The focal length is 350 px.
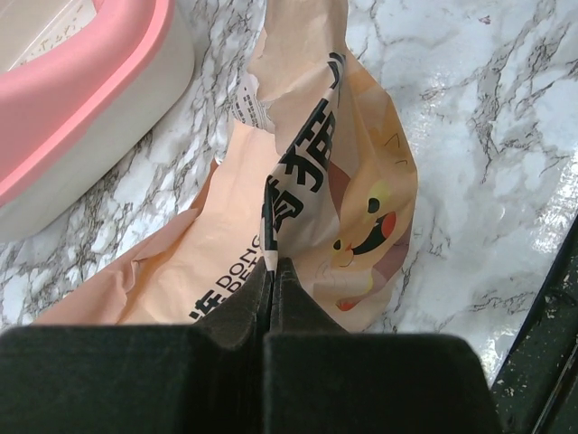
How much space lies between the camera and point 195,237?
185 millimetres

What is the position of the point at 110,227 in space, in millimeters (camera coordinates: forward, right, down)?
(370, -190, 6)

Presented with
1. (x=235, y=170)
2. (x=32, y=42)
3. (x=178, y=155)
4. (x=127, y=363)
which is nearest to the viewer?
(x=127, y=363)

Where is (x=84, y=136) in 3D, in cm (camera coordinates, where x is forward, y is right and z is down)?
(30.0, -17.7, -7.3)

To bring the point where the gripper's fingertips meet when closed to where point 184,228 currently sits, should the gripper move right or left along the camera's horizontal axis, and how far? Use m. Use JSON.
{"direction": "left", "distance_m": 0.050}

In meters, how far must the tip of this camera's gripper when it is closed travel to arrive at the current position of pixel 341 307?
0.053

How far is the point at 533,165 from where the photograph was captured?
24.4 centimetres

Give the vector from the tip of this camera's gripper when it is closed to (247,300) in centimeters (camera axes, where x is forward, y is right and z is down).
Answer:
(-5.3, -0.6, 0.3)

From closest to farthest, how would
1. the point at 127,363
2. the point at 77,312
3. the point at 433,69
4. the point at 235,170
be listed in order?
the point at 127,363 → the point at 77,312 → the point at 235,170 → the point at 433,69

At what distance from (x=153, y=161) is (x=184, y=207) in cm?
6.5

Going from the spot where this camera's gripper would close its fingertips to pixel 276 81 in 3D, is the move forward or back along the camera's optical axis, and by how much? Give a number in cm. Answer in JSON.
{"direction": "back", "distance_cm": 1.9}

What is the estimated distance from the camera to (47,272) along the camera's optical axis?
15.49 inches

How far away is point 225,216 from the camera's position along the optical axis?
0.612 ft

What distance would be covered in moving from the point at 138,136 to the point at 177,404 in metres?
0.369

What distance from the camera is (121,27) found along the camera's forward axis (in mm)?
261

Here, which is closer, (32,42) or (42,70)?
(42,70)

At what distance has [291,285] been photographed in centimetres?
11.0

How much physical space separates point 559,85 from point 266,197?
0.817 ft

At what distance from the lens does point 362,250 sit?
0.594 feet

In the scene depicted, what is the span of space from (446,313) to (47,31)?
0.553 m

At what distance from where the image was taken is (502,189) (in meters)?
0.249

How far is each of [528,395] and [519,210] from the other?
0.404ft

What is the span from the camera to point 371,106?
183 millimetres

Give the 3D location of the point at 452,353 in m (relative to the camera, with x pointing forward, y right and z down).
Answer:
(0.033, 0.015, 0.012)

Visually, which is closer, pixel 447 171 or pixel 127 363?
pixel 127 363

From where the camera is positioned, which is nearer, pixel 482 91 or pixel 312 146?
pixel 312 146

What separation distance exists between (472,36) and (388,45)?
0.207 ft
